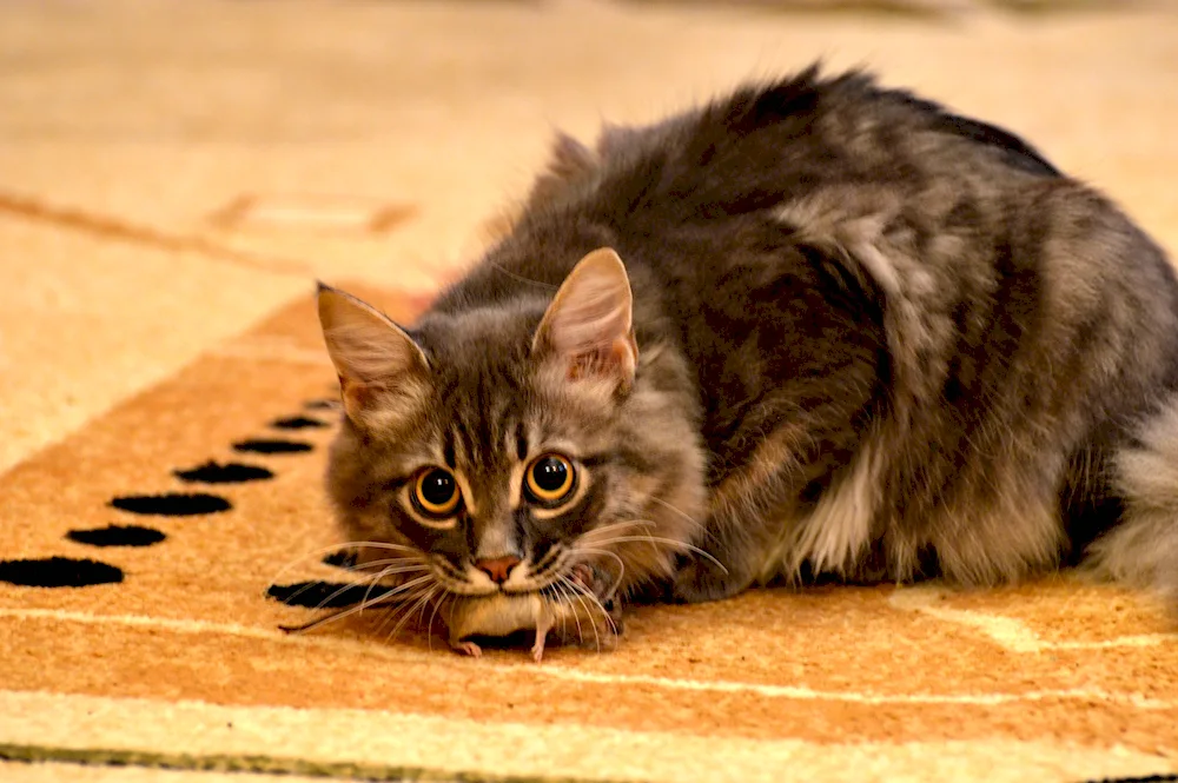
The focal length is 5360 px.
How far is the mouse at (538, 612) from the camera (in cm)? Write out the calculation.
Opposite edges: (448, 641), (620, 601)
Actual size: about 6.0 cm
Size in pixels = sqrt((620 - 448)^2 + (641 - 601)^2) = 177 px
Distance from the camera = focal length * actual size / size in pixels = 5360 * 6.0 / 177 = 181.7 cm
